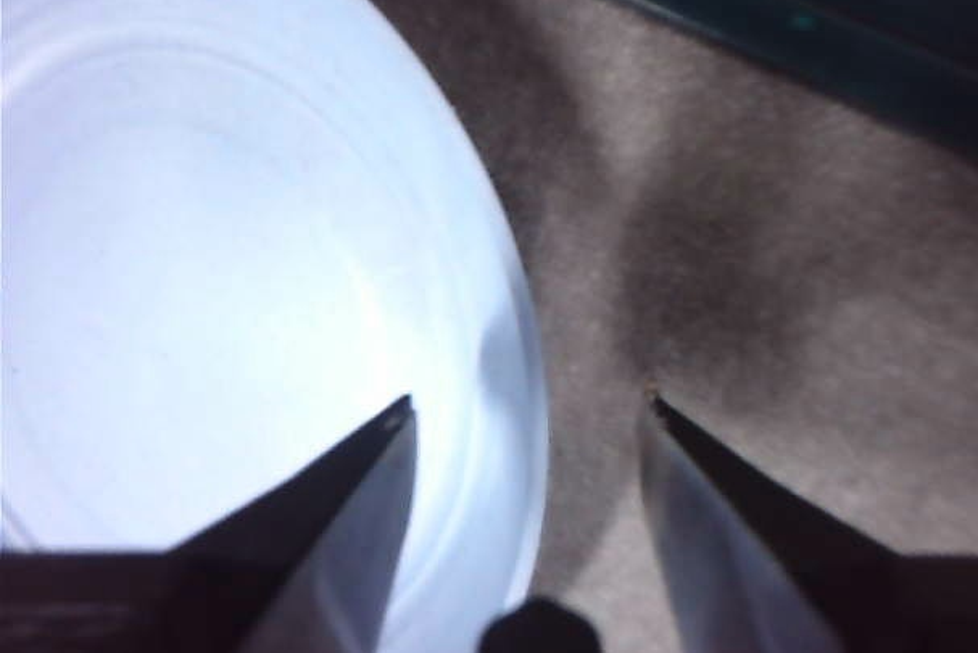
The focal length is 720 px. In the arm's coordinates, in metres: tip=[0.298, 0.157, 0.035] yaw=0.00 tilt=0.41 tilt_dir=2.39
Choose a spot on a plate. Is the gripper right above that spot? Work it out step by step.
Plate: at (260, 247)
Where the gripper would land: (536, 445)
Gap right in the image ≈ -0.067 m
Gap up in the image ≈ 0.031 m
Image right, in the arm's axes = (cos(yaw), sin(yaw)) = (cos(0.00), sin(0.00)) = (1.000, 0.000)
Image up, in the arm's axes = (-sin(yaw), cos(yaw)) = (0.000, 1.000)
Move = gap right × image right + gap up × image up = -0.067 × (1.000, 0.000) + 0.031 × (0.000, 1.000) = (-0.067, 0.031) m
Goal = tip + move = (0.298, 0.157) + (-0.067, 0.031) = (0.231, 0.188) m
Distance to move = √((-0.067)² + 0.031²) = 0.074 m
Lined up (within 0.02 m)? 0.074 ≥ 0.02, so no
